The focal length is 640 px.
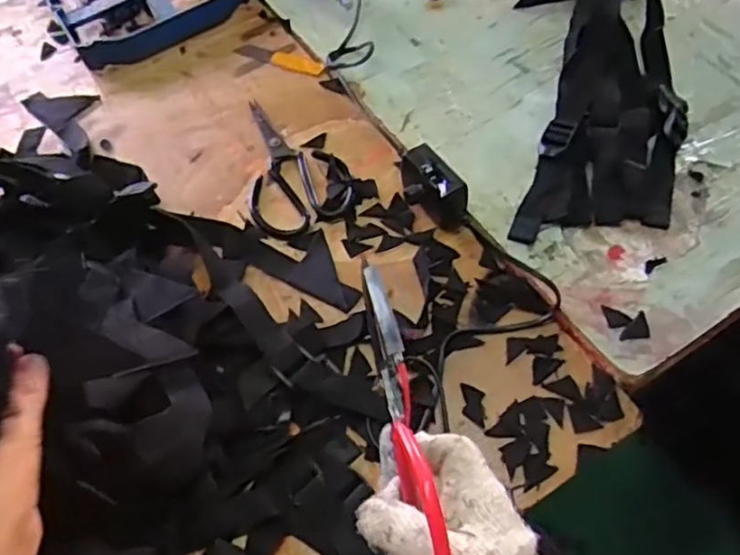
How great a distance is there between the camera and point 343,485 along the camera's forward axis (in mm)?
485

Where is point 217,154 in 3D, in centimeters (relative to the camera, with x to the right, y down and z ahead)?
(-15.8, -12.6, 67.8)

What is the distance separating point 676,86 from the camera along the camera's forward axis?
2.115 ft

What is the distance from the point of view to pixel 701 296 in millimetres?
528

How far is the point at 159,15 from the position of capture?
0.746 m

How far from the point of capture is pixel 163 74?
74.1 cm

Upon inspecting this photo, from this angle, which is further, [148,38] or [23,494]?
[148,38]

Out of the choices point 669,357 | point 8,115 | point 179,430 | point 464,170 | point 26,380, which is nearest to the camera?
point 26,380

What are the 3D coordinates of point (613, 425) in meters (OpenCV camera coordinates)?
(0.194, 0.119, 0.504)

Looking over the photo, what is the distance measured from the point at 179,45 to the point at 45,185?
0.823 ft

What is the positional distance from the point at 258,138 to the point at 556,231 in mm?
315

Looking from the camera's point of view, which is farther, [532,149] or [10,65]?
[10,65]

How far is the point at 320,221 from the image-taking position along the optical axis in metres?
0.619

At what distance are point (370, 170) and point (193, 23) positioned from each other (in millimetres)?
291

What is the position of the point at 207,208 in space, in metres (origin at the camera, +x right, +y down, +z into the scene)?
(-0.160, -0.067, 0.640)

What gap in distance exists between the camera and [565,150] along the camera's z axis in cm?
59.2

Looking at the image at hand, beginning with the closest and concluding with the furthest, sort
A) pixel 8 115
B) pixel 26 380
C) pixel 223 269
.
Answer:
pixel 26 380 → pixel 223 269 → pixel 8 115

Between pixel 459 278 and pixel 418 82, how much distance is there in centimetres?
23.4

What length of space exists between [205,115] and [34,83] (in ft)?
0.688

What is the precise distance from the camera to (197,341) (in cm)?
52.7

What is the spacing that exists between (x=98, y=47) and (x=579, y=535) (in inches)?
39.88

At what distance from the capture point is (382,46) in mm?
716

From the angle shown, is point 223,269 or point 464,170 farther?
point 464,170
